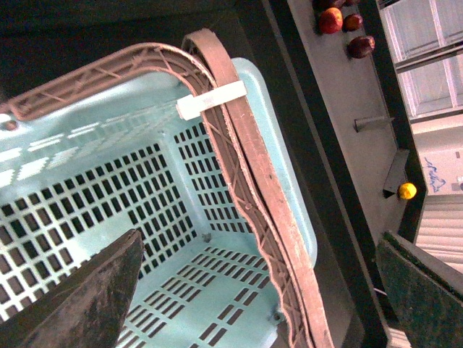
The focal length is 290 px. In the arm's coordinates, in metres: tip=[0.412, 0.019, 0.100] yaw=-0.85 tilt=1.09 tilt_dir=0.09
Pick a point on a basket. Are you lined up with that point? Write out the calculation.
Basket: pixel (111, 164)
Where the gripper would land if it went straight down: (6, 247)
Gap right in the picture ≈ 0.094 m
Gap up in the picture ≈ 0.113 m
Picture right, in the arm's axes = (cos(yaw), sin(yaw)) = (cos(-0.85), sin(-0.85)) = (0.660, -0.751)
Picture up, in the arm's axes = (-sin(yaw), cos(yaw)) = (0.751, 0.660)
Move = gap right × picture right + gap up × picture up = 0.094 × (0.660, -0.751) + 0.113 × (0.751, 0.660) = (0.147, 0.004) m
Goal = tip + move = (0.412, 0.019) + (0.147, 0.004) = (0.559, 0.023) m
Length of the move = √(0.147² + 0.004²) = 0.147 m
Lined up (within 0.02 m)? 0.147 ≥ 0.02, so no
